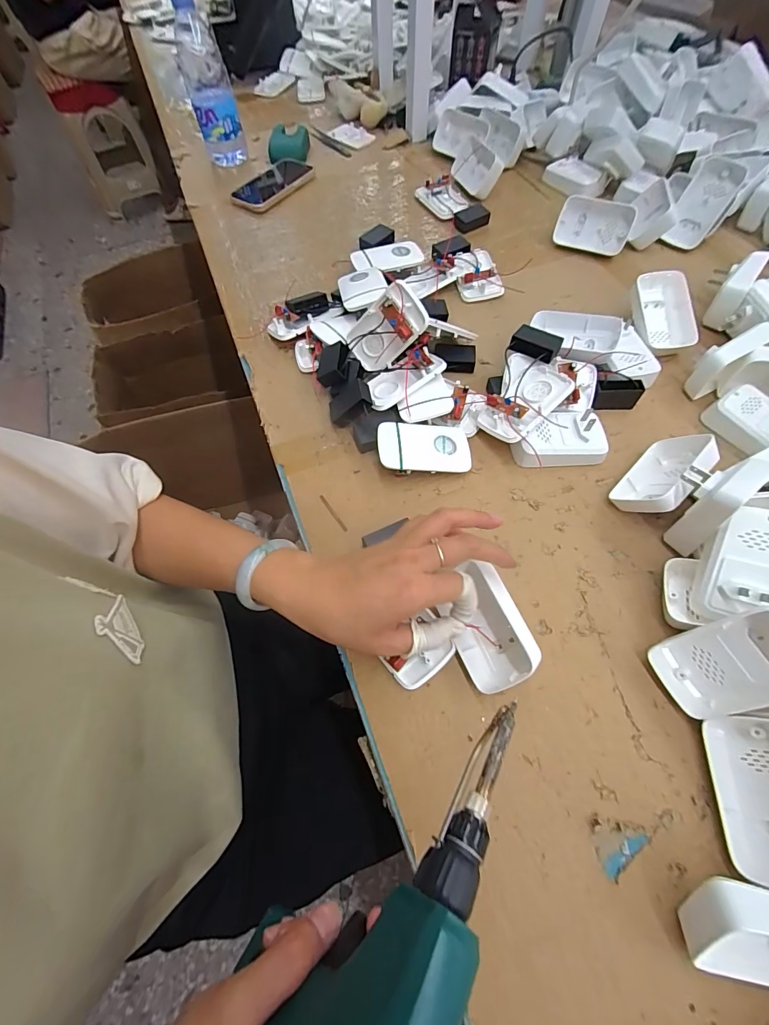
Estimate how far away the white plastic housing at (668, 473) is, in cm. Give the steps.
Opposite edges: (705, 434), (630, 513)
Actual size: about 10.3 cm
Apparent size = sqrt((705 - 630)^2 + (513 - 434)^2) = 109 px
Focal length: about 400 px
Distance from the camera = focal length * actual size / apparent size = 400 * 10.3 / 109 = 37.8 cm
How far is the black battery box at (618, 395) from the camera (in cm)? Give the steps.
Opposite edges: (594, 395), (643, 394)
Actual size: about 5.4 cm
Apparent size = sqrt((643 - 594)^2 + (395 - 394)^2) = 49 px
Distance from the camera = focal length * actual size / apparent size = 400 * 5.4 / 49 = 44.1 cm
